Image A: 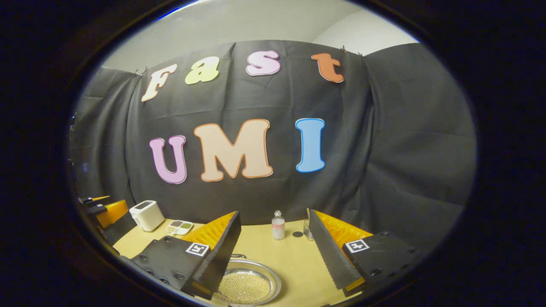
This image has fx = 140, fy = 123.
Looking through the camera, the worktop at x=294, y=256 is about 43.7cm away.
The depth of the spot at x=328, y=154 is 71.8cm.
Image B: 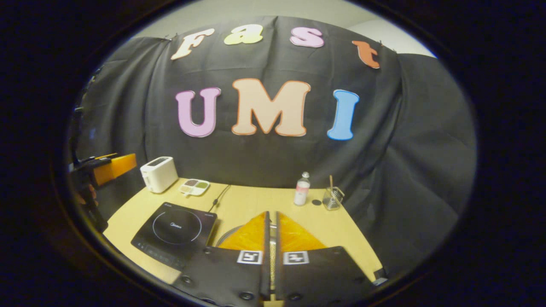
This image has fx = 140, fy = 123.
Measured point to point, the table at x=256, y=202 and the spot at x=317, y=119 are 57.6cm apart.
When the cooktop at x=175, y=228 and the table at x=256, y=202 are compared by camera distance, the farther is the table.
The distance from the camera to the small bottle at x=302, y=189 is 62.1cm.
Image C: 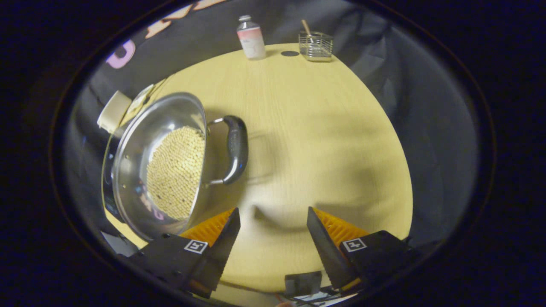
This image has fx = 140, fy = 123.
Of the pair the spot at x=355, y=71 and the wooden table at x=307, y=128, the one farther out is the spot at x=355, y=71.
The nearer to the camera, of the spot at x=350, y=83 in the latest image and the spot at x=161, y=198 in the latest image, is the spot at x=161, y=198 in the latest image.
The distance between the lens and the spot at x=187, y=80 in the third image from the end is 55.0cm.
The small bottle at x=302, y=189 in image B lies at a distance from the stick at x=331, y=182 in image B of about 17.7cm.
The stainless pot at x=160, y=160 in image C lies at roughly 21.6cm from the camera.
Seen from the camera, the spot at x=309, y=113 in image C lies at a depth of 21.4cm.
